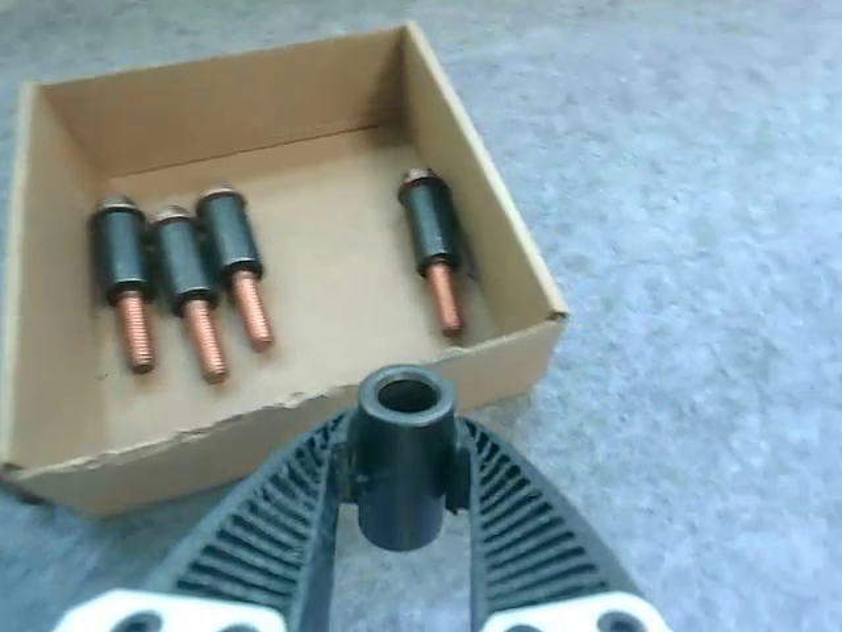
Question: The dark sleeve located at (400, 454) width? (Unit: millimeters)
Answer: The dark sleeve located at (400, 454): about 20 mm.

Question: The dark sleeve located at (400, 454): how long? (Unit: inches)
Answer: Looks like 1.6 in.

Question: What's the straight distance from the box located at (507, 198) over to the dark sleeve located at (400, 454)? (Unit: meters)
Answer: About 0.108 m.

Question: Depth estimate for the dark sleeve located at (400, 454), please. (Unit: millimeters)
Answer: 112 mm from the camera.

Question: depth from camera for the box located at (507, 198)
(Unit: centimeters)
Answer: Close to 19.4 cm.

